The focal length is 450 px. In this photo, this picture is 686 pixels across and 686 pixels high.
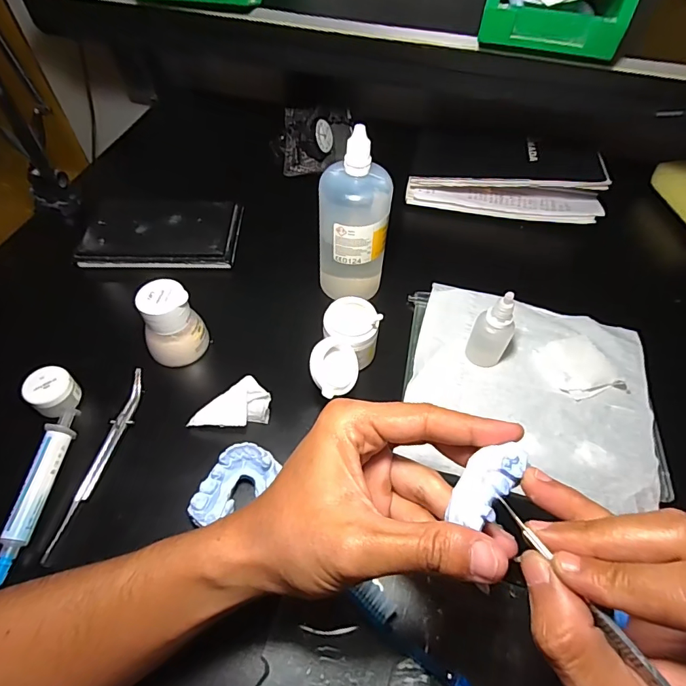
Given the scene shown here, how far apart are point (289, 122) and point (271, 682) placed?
1.853 ft

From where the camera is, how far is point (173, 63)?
61.9 centimetres

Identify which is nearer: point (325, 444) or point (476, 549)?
point (476, 549)

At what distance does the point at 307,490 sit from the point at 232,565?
49 millimetres

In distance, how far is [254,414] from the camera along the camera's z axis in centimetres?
34.2

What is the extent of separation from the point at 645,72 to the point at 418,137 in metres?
0.251

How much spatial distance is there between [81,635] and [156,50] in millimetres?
674

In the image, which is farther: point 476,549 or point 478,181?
point 478,181

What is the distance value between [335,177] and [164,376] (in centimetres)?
21.5

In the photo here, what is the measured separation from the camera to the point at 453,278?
557mm

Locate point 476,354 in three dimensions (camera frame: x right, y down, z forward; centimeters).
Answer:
(11.4, 1.0, 37.9)

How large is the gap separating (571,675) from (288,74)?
2.325 feet

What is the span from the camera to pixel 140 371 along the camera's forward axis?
1.187ft

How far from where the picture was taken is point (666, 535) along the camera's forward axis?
0.163m

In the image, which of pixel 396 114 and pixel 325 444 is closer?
pixel 325 444

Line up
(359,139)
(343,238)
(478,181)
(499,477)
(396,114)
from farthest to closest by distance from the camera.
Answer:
(396,114) → (478,181) → (343,238) → (359,139) → (499,477)

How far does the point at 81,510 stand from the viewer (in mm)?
307

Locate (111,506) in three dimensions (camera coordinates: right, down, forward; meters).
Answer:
(-0.162, 0.115, 0.313)

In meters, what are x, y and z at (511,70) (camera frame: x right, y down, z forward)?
(0.193, -0.312, 0.510)

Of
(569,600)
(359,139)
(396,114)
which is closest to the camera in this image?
(569,600)

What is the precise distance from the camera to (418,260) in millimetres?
556

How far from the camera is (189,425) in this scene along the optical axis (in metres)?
0.345

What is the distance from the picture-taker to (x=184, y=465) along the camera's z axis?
0.339m
